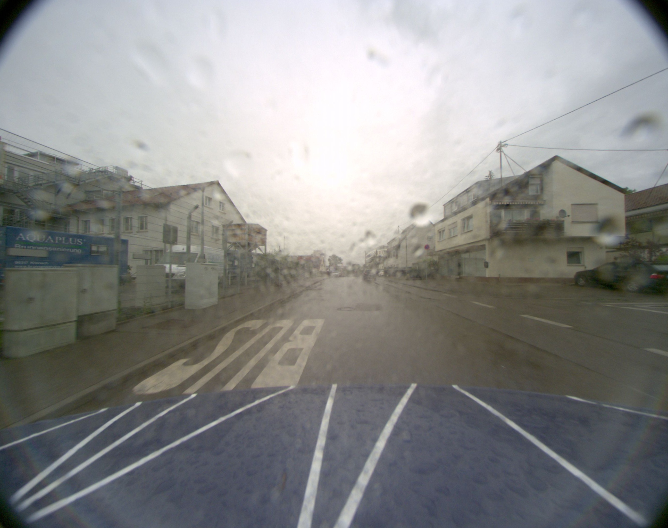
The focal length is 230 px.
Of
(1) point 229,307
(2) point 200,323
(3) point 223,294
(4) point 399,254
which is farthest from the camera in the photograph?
(4) point 399,254

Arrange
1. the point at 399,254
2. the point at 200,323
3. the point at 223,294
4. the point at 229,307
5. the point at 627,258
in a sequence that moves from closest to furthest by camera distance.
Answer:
1. the point at 200,323
2. the point at 229,307
3. the point at 223,294
4. the point at 627,258
5. the point at 399,254

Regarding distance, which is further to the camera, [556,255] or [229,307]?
[556,255]

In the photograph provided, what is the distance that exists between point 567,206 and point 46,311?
2610 cm

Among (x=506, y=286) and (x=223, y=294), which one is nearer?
(x=223, y=294)

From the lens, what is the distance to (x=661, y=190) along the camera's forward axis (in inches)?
865

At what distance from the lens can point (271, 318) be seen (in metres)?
7.73

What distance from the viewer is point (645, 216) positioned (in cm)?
2006

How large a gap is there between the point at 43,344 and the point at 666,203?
118 ft

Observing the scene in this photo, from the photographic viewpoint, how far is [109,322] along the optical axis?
5.02m

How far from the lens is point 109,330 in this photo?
5.04 m

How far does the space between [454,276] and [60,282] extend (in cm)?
2687

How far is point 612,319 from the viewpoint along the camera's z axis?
294 inches

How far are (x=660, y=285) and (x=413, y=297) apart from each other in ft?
41.8

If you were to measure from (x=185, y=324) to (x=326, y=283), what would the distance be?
18104mm

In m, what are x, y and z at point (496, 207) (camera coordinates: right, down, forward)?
(12.53, -4.59, 18.24)

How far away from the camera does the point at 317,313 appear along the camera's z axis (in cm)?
842

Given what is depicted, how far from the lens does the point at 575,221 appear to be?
1724cm

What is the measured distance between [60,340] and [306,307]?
6566 mm

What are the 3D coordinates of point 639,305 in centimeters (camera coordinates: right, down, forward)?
(1378, 178, 1063)

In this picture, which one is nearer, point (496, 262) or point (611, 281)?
point (611, 281)

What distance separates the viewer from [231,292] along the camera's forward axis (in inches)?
436

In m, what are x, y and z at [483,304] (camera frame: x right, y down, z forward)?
(6.72, 1.71, 10.64)
